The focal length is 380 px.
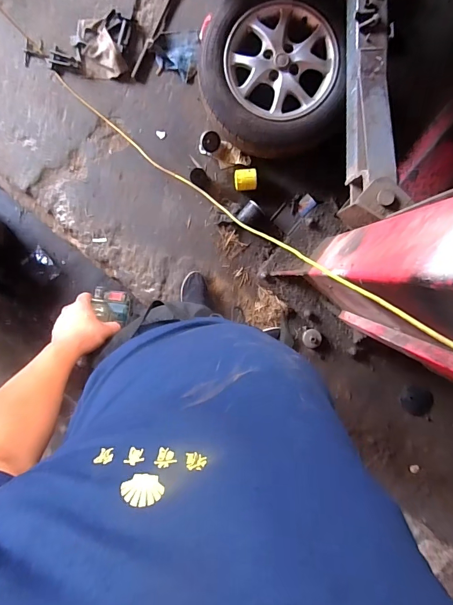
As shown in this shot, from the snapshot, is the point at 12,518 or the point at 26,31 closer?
the point at 12,518

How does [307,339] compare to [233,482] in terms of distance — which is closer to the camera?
[233,482]

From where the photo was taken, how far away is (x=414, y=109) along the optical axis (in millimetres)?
1452

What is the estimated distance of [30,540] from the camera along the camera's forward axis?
0.624 feet

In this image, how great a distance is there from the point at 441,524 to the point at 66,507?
6.131ft

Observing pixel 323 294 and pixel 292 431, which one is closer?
pixel 292 431

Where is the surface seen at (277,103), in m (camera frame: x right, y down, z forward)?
(0.175, -0.684, 1.315)

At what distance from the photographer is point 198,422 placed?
0.943ft

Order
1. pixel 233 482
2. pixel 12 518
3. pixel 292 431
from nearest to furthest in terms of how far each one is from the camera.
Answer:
pixel 12 518, pixel 233 482, pixel 292 431

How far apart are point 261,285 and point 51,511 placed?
1352mm

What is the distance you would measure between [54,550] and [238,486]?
10.3 centimetres

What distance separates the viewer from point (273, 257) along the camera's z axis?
150.3 centimetres

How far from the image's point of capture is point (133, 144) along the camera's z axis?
1.457m

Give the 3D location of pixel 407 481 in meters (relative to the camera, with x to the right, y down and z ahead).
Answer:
(0.743, 0.734, 1.570)

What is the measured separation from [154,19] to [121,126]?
1.337 ft

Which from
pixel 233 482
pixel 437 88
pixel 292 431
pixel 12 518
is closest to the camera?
pixel 12 518

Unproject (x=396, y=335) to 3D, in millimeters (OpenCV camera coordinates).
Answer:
(409, 78, 919)

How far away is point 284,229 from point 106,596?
1.421 m

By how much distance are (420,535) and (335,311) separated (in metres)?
1.066

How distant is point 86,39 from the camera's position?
1.445m

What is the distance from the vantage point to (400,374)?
1.541m

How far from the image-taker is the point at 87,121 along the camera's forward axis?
1491 mm

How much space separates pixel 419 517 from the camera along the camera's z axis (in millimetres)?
1588
